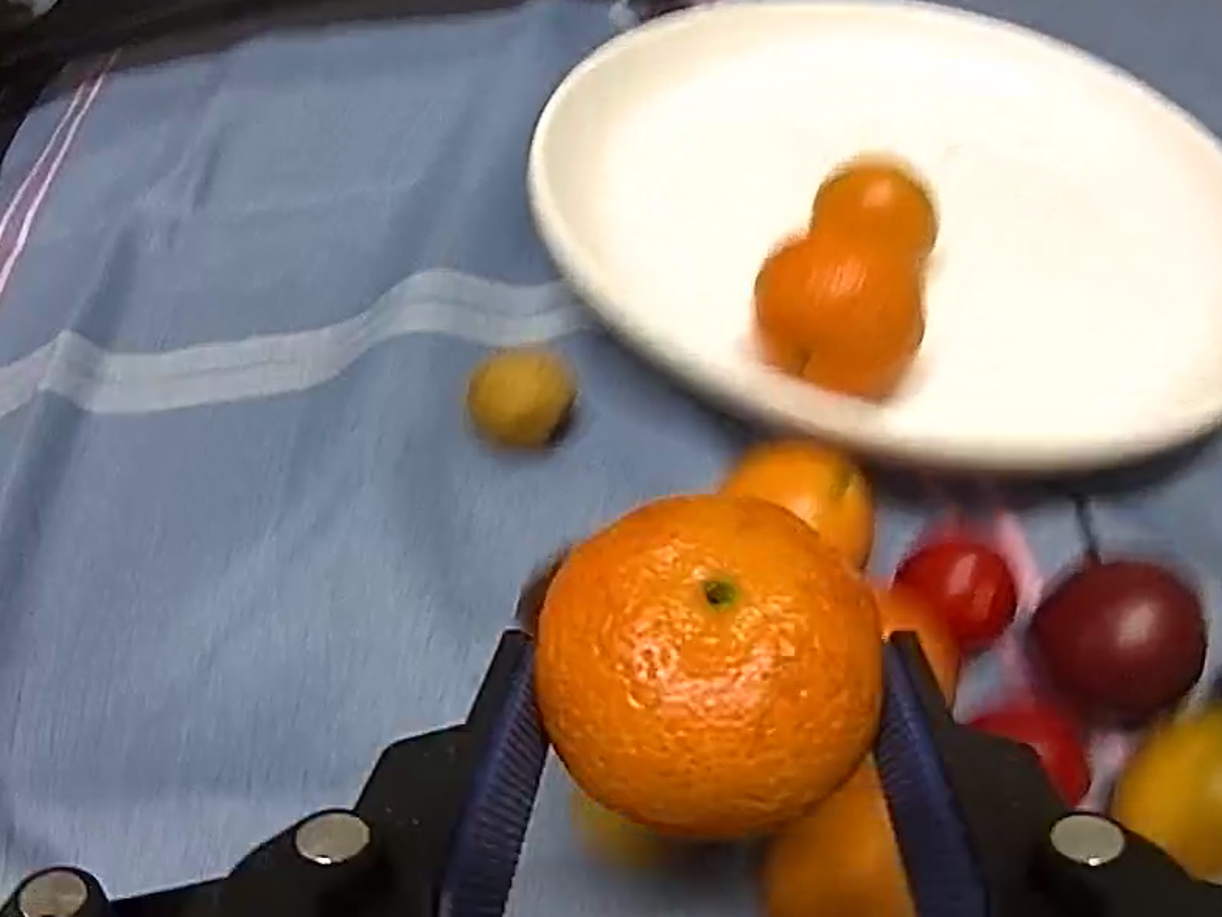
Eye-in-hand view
depth of the small yellow-brown fruit at (523, 398) ... 241 mm
the small yellow-brown fruit at (523, 398) width (real) ... 30 mm
the small yellow-brown fruit at (523, 398) distance from the large orange tangerine at (708, 662) ... 149 mm
closer to camera (the blue striped cloth at (98, 582) vs the white plate at (1107, 210)) ... The blue striped cloth
